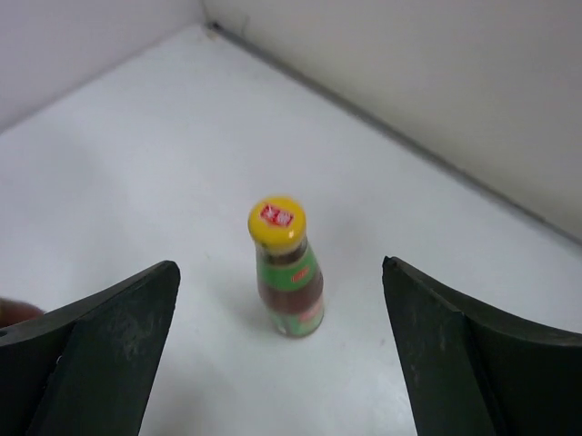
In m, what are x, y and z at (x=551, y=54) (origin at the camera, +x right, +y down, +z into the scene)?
(0.221, -0.142, 0.303)

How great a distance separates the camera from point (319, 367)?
33.7 cm

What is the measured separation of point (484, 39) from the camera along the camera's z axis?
1.096ft

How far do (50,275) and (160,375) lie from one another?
0.18 metres

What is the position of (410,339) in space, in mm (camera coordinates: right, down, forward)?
(38, 39, 117)

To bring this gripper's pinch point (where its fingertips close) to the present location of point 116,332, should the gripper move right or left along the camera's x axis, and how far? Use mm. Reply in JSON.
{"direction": "left", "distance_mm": 43}

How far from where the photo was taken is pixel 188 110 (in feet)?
1.74

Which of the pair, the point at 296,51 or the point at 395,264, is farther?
the point at 296,51

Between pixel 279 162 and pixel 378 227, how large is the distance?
0.15 metres

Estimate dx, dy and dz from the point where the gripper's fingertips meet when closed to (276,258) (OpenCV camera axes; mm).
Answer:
(-4, 3, 67)

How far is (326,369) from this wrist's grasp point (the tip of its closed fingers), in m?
0.23

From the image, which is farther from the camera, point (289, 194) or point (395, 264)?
point (289, 194)

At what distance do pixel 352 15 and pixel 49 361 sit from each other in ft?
1.52

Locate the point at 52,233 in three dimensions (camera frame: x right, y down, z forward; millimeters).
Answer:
(-294, 16, 435)

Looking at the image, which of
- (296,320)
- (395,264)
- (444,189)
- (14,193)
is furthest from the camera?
(14,193)

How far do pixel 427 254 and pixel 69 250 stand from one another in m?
0.41

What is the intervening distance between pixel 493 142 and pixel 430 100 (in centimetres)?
8.5

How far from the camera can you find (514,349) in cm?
6.2

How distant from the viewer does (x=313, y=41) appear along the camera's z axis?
499 mm

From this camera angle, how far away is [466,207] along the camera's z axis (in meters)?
0.41

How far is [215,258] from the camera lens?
0.40 meters

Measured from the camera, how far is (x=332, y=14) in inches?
17.50

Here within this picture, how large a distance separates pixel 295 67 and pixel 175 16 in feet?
0.80

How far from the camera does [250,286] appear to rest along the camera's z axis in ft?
1.26

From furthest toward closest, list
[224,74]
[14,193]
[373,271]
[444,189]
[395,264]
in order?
[224,74] → [14,193] → [444,189] → [373,271] → [395,264]

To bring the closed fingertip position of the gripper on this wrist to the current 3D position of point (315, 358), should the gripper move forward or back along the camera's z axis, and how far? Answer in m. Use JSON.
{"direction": "forward", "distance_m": 0.193}
